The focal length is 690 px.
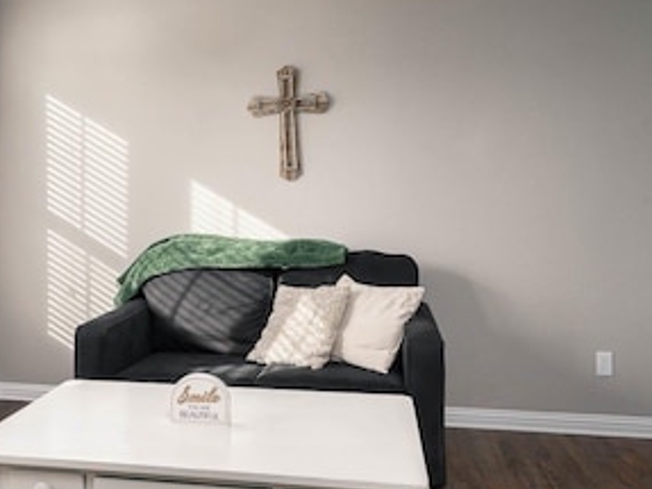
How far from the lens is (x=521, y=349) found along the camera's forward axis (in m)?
3.80

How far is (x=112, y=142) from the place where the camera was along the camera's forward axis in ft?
12.8

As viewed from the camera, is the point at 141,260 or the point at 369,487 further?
the point at 141,260

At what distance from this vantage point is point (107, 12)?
3.86 m

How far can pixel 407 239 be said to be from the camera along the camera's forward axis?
3.80 meters

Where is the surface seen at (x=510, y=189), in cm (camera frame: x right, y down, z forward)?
(95, -30, 375)

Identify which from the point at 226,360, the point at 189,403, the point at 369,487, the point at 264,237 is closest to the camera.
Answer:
the point at 369,487

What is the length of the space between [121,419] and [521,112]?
2.60 m

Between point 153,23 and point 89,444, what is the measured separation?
266 cm

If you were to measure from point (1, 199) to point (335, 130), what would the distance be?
203 centimetres

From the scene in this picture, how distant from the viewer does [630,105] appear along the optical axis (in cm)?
368

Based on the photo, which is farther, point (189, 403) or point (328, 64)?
point (328, 64)

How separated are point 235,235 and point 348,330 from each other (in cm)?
103

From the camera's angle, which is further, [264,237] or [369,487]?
[264,237]

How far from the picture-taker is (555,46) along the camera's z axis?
3.69 m

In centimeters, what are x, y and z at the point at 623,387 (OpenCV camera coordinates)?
(150, 72, 378)

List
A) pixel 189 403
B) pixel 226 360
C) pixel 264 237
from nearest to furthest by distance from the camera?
pixel 189 403
pixel 226 360
pixel 264 237

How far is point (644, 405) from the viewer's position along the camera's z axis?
378 cm

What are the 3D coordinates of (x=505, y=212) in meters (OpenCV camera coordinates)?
(0.93, -0.18, 3.76)

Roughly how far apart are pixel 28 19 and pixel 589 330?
359 cm

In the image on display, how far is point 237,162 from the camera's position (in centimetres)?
385

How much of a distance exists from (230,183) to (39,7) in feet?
5.12

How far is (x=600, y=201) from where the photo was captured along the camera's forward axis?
3.73 m
